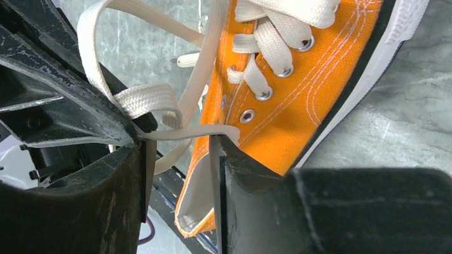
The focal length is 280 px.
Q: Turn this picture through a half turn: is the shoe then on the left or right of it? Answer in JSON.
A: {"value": "left"}
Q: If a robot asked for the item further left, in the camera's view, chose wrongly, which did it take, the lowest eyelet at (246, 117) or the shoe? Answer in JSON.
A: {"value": "the shoe"}
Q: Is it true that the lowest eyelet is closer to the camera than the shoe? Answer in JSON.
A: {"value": "no"}
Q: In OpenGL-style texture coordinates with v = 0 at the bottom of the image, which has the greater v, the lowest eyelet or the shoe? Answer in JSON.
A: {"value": "the shoe"}
